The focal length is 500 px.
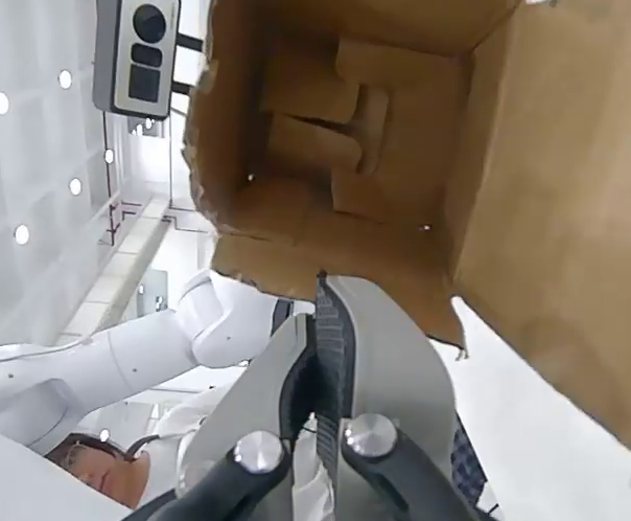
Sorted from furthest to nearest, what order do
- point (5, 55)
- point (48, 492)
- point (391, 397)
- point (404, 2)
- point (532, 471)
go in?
point (5, 55) > point (48, 492) > point (532, 471) > point (404, 2) > point (391, 397)

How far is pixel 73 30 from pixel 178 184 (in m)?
1.655

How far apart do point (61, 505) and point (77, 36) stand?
5380mm

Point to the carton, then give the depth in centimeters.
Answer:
(352, 125), 17.5 centimeters

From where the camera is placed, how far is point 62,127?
4863 mm

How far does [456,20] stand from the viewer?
0.140 metres

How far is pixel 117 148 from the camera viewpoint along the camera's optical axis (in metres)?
5.442

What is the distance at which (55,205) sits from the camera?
4.918m

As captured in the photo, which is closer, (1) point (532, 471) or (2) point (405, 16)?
(2) point (405, 16)

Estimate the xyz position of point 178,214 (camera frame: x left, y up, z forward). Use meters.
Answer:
(1.453, 0.545, 5.595)

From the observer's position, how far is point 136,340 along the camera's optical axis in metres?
0.564

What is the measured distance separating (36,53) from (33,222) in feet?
4.686

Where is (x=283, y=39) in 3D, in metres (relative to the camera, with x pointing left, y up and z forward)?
(0.009, 0.074, 0.170)

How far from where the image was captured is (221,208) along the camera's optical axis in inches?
6.24

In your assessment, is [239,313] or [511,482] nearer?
[511,482]

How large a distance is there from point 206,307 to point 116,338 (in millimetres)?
110

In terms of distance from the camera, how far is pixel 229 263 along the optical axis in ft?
0.483

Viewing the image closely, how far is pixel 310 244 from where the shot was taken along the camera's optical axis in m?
0.160
